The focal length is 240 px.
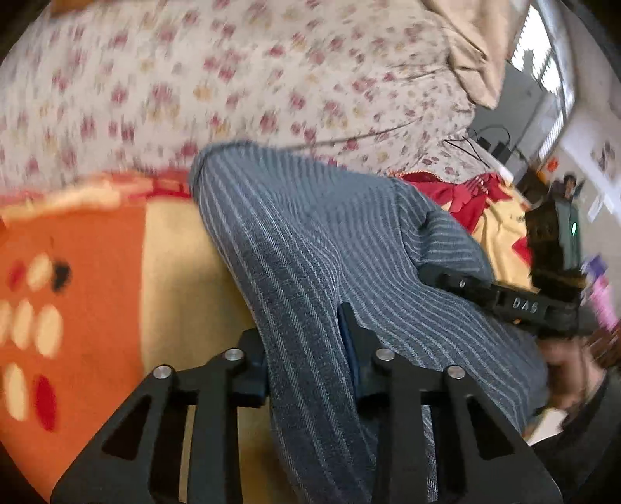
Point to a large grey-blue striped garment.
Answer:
(311, 248)

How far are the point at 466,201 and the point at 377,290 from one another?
34.2cm

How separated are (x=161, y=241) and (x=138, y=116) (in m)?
0.19

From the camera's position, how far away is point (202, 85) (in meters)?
0.24

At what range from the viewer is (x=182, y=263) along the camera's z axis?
168 millimetres

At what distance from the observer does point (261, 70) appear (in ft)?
0.90

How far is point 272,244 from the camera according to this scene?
0.12 meters

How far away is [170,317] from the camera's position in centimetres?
13.3

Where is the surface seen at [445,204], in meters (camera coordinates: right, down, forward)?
(0.246, -0.087, 0.369)

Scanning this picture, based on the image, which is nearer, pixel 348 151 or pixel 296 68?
pixel 296 68

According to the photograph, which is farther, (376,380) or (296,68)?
(296,68)

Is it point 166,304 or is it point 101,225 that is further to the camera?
point 101,225

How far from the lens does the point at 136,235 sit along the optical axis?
17.5 centimetres

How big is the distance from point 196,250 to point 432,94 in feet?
2.00

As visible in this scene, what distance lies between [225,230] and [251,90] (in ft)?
0.85

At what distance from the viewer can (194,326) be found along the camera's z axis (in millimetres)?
135

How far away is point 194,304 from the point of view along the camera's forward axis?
0.15 meters

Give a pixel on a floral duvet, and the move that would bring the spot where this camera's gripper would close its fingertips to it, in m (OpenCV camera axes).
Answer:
(233, 78), offset (-0.102, -0.279, 0.126)

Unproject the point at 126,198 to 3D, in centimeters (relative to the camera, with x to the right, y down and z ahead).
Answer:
(-20.8, -6.4, 21.2)
